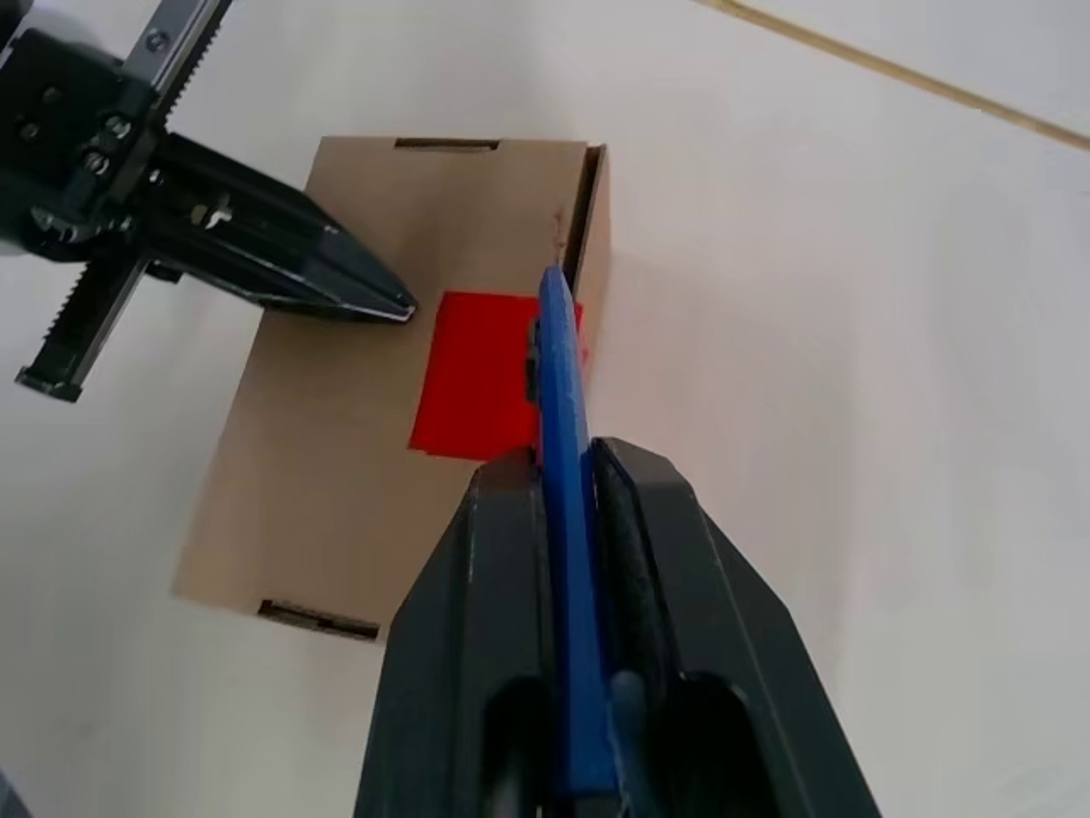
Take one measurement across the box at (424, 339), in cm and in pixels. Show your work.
Physical size ≈ 13.7 cm
Edges: (325, 629), (492, 142)
Size in pixels = sqrt((492 - 325)^2 + (629 - 142)^2) = 515 px
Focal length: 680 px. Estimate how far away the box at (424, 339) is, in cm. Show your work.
Distance = focal length * physical size / size in pixels = 680 * 13.7 / 515 = 18.1 cm
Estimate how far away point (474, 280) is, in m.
0.18
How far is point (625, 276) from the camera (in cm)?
24.5
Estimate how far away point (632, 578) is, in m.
0.07
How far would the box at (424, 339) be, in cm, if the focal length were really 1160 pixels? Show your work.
Distance = focal length * physical size / size in pixels = 1160 * 13.7 / 515 = 30.9 cm
